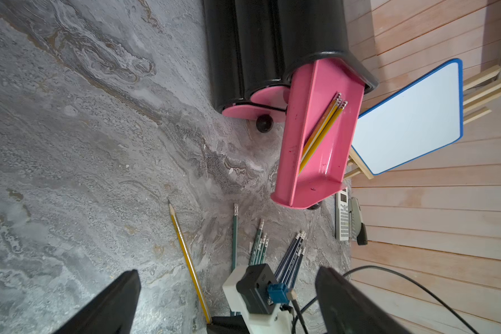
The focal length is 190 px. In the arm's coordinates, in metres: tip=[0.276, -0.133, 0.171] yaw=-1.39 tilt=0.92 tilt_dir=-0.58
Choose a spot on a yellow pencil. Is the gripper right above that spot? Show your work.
Yellow pencil: pixel (171, 210)
Going straight down, the gripper lands at: (133, 234)
Gap right in the image ≈ 0.043 m
Gap up in the image ≈ 0.023 m
Image right, in the arm's axes = (cos(yaw), sin(yaw)) = (cos(-1.39), sin(-1.39)) = (0.180, -0.984)
Image up, in the arm's axes = (-sin(yaw), cos(yaw)) = (0.984, 0.180)
Move = gap right * image right + gap up * image up = 0.043 * (0.180, -0.984) + 0.023 * (0.984, 0.180) = (0.030, -0.038) m
Target = tip + move = (0.276, -0.133) + (0.030, -0.038) = (0.306, -0.171) m
Length of the move = sqrt(0.030^2 + (-0.038)^2) = 0.048 m
Lined up (within 0.02 m)? 0.048 >= 0.02, so no
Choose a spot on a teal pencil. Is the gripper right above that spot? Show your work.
Teal pencil: pixel (259, 230)
Going straight down, the gripper lands at: (133, 234)
Gap right in the image ≈ 0.213 m
Gap up in the image ≈ -0.018 m (measured in the arm's xy plane; from this camera angle, the point appears above the landing spot)
Image right, in the arm's axes = (cos(yaw), sin(yaw)) = (cos(-1.39), sin(-1.39)) = (0.180, -0.984)
Image up, in the arm's axes = (-sin(yaw), cos(yaw)) = (0.984, 0.180)
Move = gap right * image right + gap up * image up = 0.213 * (0.180, -0.984) + (-0.018) * (0.984, 0.180) = (0.021, -0.213) m
Target = tip + move = (0.276, -0.133) + (0.021, -0.213) = (0.297, -0.346) m
Length of the move = sqrt(0.021^2 + (-0.213)^2) = 0.214 m
Lined up (within 0.02 m)? 0.214 >= 0.02, so no
